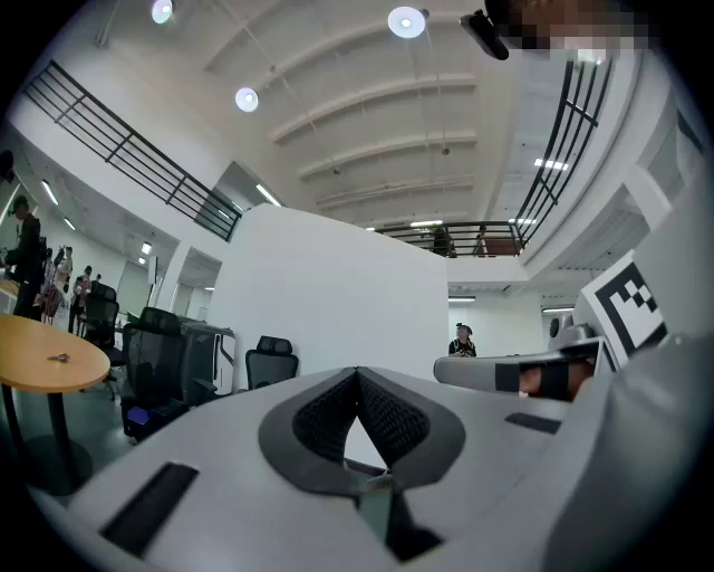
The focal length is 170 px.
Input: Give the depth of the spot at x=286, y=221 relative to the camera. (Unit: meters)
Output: about 2.237 m
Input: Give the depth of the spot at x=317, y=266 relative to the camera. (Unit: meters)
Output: about 1.723 m
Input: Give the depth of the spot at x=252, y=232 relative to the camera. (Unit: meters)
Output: about 2.597 m
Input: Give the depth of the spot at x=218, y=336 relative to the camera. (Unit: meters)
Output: about 1.761 m
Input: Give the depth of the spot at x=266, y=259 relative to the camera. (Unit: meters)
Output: about 2.153 m
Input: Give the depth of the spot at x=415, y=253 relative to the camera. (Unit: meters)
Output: about 1.320 m
